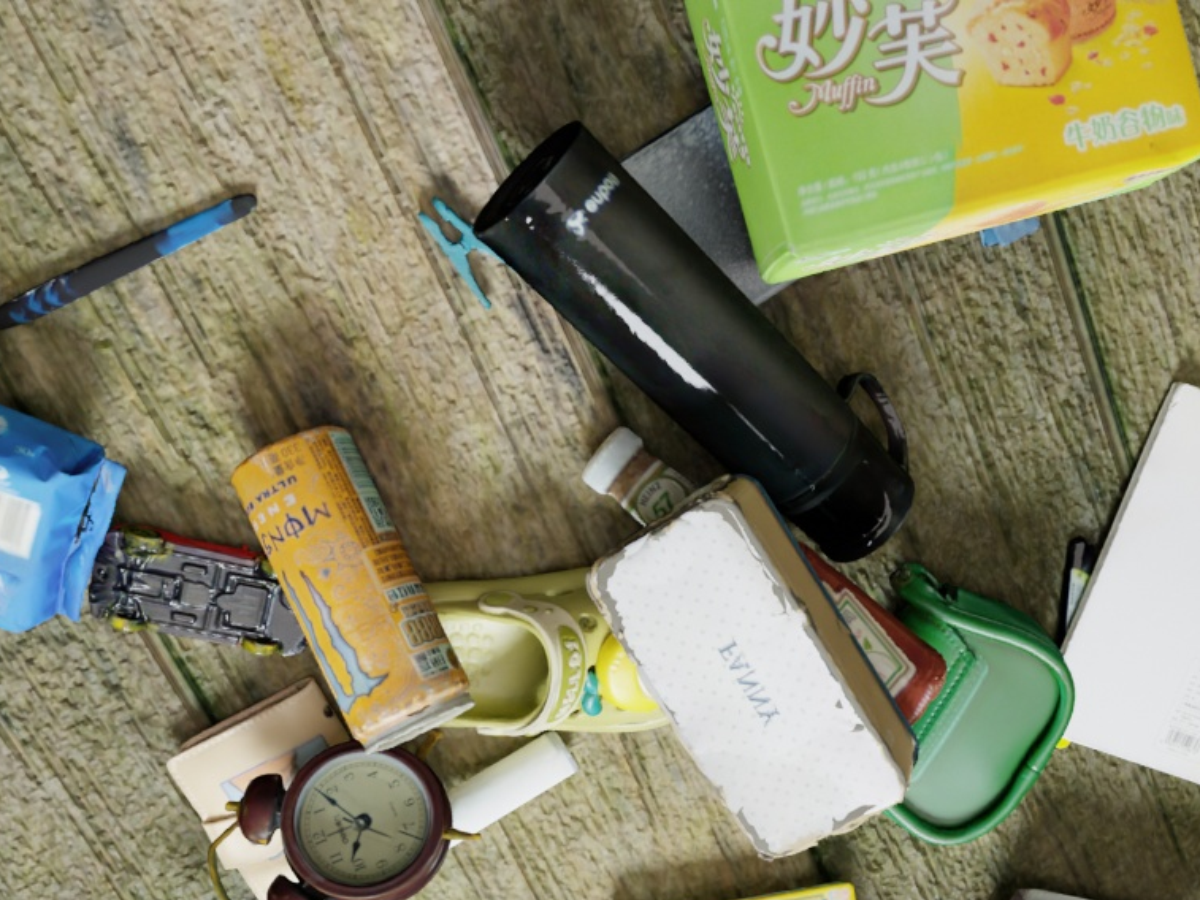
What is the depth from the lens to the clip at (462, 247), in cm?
68.7
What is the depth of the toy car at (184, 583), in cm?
69.7
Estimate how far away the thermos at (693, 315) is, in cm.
69.3
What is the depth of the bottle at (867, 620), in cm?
72.6
